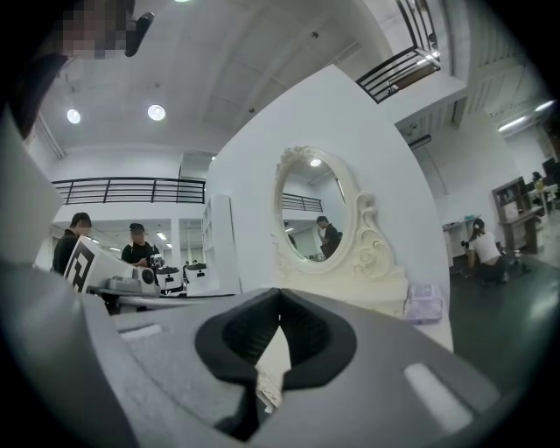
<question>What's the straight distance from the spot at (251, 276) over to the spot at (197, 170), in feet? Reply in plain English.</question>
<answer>I'd say 16.6ft.</answer>
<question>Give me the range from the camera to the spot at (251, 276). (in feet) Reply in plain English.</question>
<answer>Approximately 4.0ft.</answer>
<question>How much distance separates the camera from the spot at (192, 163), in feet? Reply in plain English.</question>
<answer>14.3ft.</answer>
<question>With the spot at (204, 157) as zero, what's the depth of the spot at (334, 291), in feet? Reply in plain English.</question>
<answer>About -13.4ft.</answer>
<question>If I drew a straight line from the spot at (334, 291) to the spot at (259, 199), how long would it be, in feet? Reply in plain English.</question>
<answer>My estimate is 2.9ft.</answer>
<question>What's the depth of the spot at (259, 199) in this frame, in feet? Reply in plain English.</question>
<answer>Somewhere near 3.6ft.</answer>
